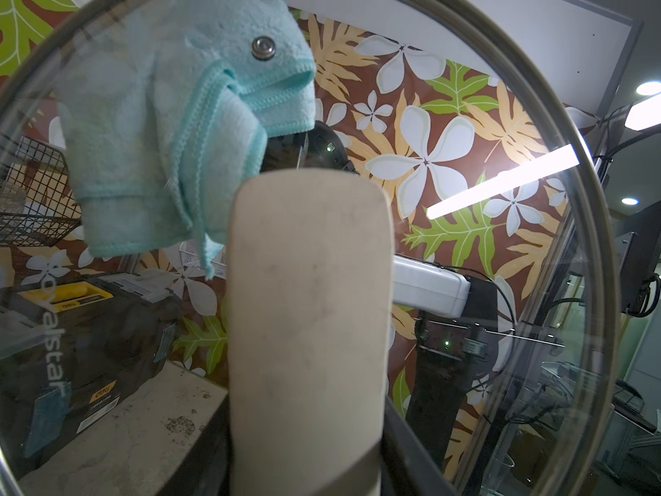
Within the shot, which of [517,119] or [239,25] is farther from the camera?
[517,119]

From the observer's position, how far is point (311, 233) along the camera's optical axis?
6.9 cm

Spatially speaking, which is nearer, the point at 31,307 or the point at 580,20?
the point at 31,307

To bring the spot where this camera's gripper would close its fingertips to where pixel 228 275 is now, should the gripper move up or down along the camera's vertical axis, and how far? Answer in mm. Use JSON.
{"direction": "up", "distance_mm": 43}

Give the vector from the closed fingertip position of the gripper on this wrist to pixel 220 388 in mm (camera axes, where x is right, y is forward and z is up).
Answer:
(-275, 599, -287)

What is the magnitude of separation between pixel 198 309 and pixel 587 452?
0.808 metres

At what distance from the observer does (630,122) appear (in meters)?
0.629

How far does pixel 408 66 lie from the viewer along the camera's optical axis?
2.306 feet

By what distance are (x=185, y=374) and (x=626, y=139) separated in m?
1.128

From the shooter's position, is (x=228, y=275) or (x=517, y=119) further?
(x=517, y=119)

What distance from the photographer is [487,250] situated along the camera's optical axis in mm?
720

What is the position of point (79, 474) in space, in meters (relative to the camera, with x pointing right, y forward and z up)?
(-0.368, 0.381, -0.310)

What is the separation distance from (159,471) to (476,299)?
0.551 m

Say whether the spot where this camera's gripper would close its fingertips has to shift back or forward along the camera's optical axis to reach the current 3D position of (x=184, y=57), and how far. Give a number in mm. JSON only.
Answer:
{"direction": "forward", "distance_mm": 24}

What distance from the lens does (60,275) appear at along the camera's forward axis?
56.9 cm

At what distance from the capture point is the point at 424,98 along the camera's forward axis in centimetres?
70.6

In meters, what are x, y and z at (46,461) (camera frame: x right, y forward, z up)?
(-0.410, 0.372, -0.288)

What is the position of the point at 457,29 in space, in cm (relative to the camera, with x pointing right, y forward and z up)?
(6.2, 13.9, 10.0)

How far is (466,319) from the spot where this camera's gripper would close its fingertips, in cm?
33.4

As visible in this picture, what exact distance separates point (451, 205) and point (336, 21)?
52.4cm

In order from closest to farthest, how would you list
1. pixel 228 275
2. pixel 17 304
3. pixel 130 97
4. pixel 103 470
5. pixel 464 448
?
pixel 228 275 < pixel 130 97 < pixel 17 304 < pixel 103 470 < pixel 464 448

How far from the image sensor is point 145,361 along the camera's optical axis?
53.7 cm

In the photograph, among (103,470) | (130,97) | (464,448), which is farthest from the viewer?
(464,448)

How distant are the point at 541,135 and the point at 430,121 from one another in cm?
62.4

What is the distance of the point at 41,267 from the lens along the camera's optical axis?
1.712 ft

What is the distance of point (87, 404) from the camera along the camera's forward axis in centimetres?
41.1

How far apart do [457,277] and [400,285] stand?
3.17 inches
